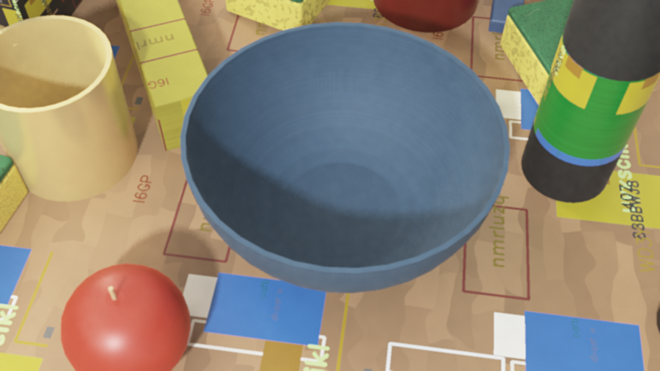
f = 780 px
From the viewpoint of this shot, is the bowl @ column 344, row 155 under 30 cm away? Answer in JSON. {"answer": false}
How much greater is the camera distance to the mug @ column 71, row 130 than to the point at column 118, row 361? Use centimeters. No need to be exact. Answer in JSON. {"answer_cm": 7}
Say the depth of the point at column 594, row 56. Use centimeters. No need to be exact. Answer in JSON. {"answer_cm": 43}
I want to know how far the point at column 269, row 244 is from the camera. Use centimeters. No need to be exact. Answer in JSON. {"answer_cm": 49}
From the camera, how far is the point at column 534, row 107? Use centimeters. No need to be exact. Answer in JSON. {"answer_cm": 58}
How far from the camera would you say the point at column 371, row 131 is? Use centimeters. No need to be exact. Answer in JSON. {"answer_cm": 54}
